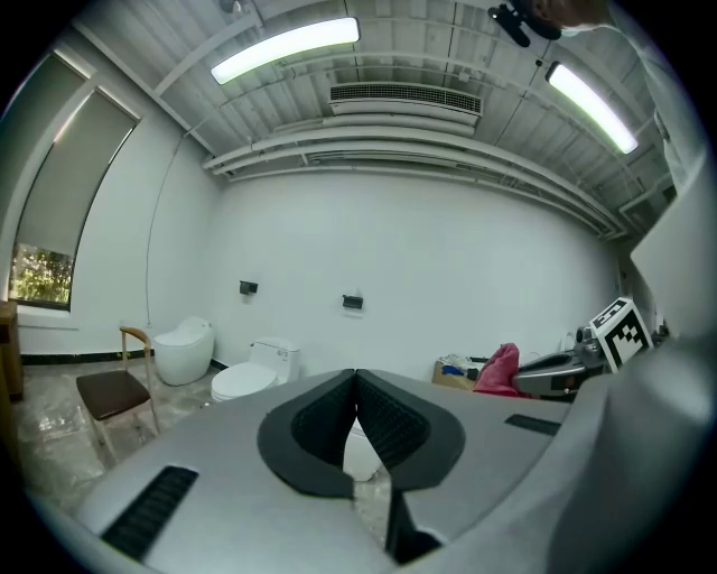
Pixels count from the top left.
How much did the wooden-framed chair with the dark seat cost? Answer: Can't tell from the photo.
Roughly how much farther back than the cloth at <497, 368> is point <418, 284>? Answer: Something like 4.1 feet.
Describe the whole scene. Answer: A wide fisheye view shows a room with white walls, a shiny grey floor, and exposed pipes and long bright lights on the ceiling. White toilets and a chair with a dark seat stand on the left near a window with a lowered blind, and two small dark holders are mounted on the far wall. A grey gripper with black fingers fills the foreground, while pink fabric and a device with a black-and-white marker are on the right, and part of a person shows at the upper right.
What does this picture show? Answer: A fisheye view over a gripper's grey body and black fingers shows a white-walled room with toilets, a chair and some items on the right.
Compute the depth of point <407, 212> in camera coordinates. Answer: I'd say 5.0 feet.
